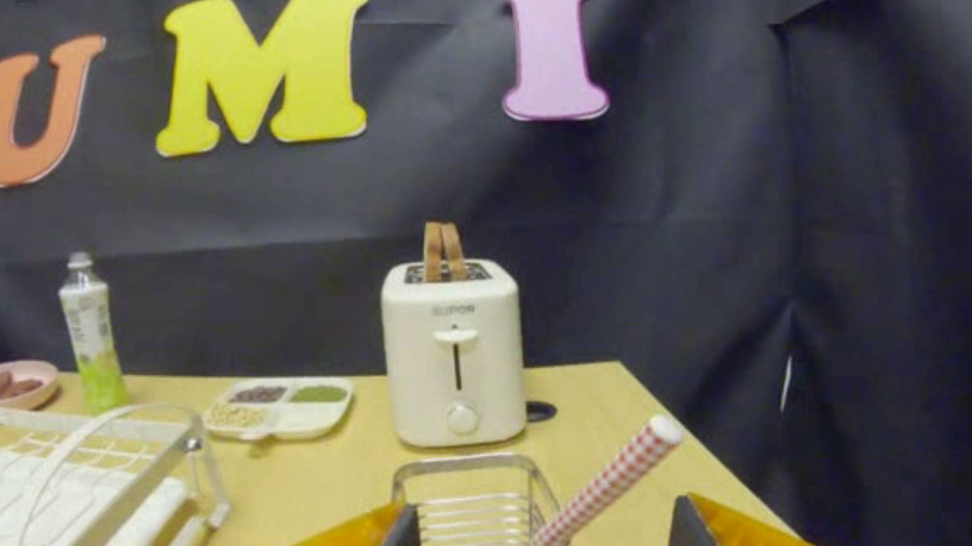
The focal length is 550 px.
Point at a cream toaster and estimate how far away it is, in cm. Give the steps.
Pixel: (455, 377)
Edges: (386, 357), (521, 348)
Apparent size = √((521 − 386)² + (357 − 348)²) = 135 px
True size ≈ 11.5 cm
Distance = focal length × true size ÷ apparent size = 550 × 11.5 ÷ 135 = 46.9 cm
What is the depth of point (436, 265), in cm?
50.9
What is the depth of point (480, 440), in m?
0.46
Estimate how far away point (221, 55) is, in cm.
65.3
